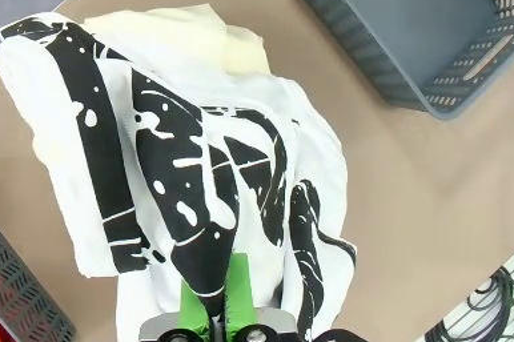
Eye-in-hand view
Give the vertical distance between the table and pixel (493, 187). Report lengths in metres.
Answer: 0.000 meters.
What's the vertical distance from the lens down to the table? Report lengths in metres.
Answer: 0.528 meters.
